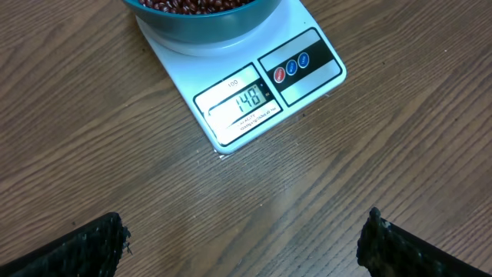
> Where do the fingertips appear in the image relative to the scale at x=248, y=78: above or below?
below
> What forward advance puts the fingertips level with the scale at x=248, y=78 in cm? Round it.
approximately 17 centimeters
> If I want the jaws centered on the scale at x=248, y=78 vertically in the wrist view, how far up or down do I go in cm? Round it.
up: 2 centimeters
